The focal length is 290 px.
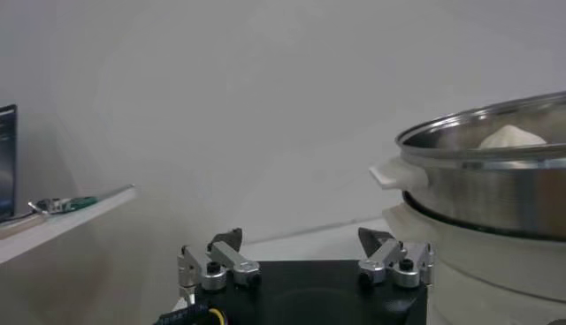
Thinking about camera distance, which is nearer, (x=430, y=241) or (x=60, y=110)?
(x=430, y=241)

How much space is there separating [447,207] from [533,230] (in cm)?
6.9

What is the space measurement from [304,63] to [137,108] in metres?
0.405

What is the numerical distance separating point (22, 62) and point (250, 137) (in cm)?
58.5

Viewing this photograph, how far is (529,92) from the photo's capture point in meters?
0.579

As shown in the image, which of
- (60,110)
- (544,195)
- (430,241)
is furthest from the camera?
(60,110)

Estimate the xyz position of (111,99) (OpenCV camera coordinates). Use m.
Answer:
(-0.414, -0.157, 0.687)

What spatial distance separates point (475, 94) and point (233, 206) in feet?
1.919

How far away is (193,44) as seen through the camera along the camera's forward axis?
2.105 ft

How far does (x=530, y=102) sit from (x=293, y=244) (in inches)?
19.27

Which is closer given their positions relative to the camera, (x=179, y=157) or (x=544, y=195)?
(x=544, y=195)

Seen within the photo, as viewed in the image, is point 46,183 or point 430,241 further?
point 46,183

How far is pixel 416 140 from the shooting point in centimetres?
39.8

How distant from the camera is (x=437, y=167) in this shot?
270 mm

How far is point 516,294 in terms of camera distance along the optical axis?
25.1cm

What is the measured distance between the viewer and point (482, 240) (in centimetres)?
25.3

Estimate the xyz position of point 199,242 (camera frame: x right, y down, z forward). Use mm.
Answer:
(-219, 195, 734)

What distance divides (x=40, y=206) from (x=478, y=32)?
88.8 centimetres

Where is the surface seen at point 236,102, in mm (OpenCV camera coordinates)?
(-111, -143, 654)

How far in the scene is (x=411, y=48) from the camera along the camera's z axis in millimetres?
591

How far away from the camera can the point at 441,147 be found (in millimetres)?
418

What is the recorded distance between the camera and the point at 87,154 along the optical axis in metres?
0.720

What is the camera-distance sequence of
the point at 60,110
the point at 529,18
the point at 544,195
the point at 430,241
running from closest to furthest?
the point at 544,195, the point at 430,241, the point at 529,18, the point at 60,110
